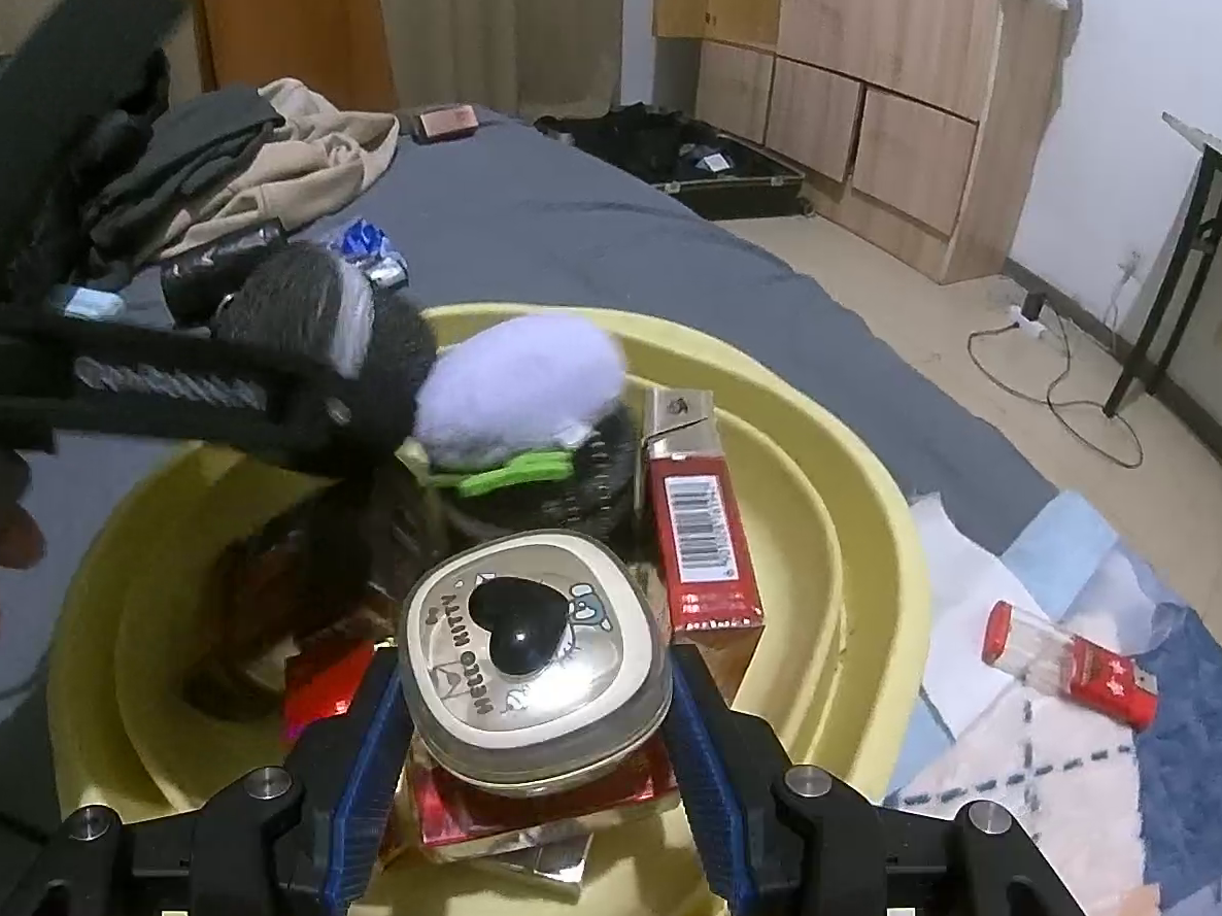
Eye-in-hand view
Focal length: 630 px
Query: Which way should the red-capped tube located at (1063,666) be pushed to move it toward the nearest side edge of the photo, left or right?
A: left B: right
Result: B
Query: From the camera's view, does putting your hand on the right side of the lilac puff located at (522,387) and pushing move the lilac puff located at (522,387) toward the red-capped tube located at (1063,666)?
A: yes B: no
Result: B
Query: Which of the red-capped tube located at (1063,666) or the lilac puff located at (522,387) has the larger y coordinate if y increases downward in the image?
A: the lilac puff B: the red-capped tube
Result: B
